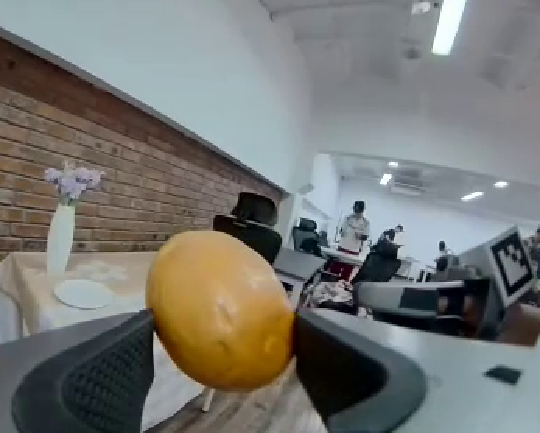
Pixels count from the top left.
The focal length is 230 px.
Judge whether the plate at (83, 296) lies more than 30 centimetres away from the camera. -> yes
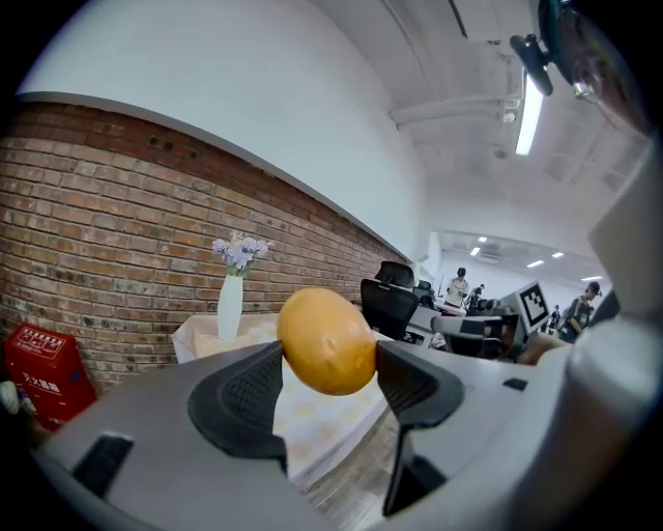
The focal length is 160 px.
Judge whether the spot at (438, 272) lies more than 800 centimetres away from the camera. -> no
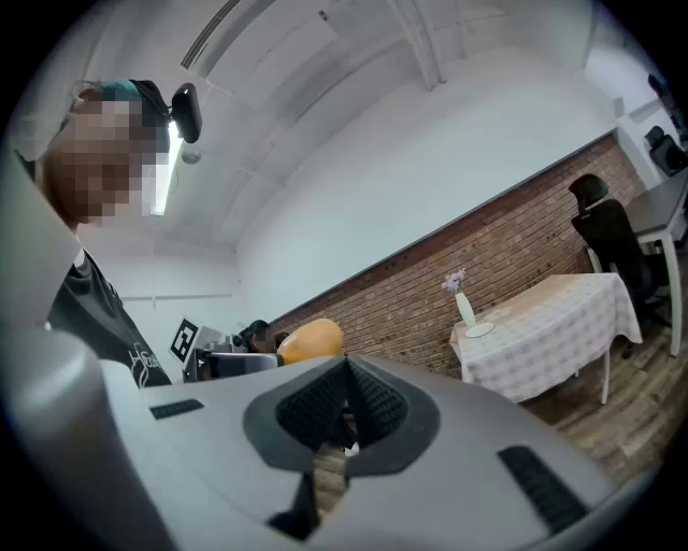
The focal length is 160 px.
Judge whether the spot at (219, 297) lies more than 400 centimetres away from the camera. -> no
